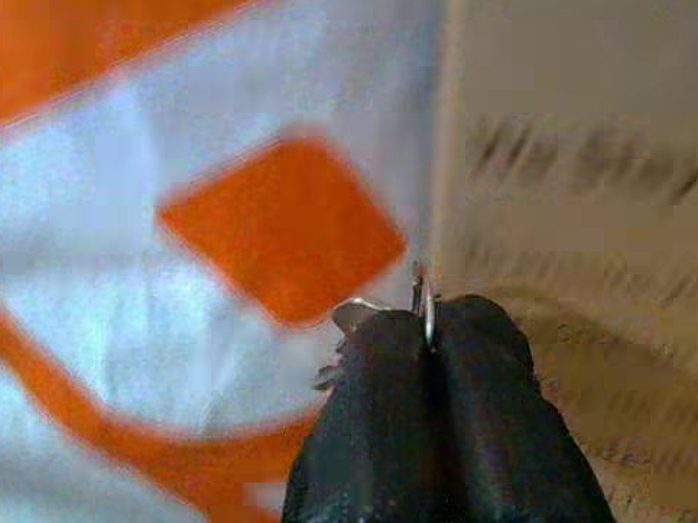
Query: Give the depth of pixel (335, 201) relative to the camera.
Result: approx. 6 in
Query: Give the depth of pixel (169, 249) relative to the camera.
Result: approx. 6 in
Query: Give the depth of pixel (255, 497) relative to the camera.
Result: approx. 8 in
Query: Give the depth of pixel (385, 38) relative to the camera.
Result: approx. 6 in
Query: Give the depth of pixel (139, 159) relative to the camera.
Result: approx. 6 in
